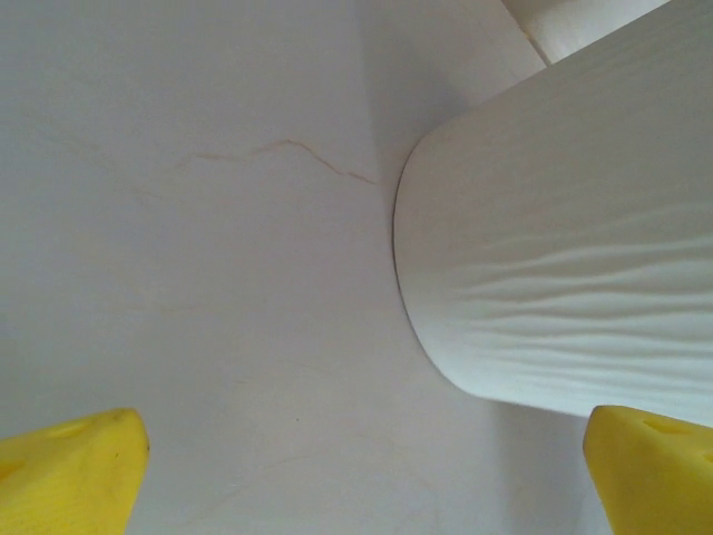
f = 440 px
How distant is pixel 418,478 from pixel 545,207 (centimetres)?
18.2 cm
What's the distance from my viewpoint to pixel 518,54 (centimetres)?
44.7 cm
Quick check: how far is pixel 638,164 from pixel 489,456 (centimetres)?
24.0 cm
How far does pixel 418,478 lie from the point of view of this shot (centimetres)?
27.4 cm
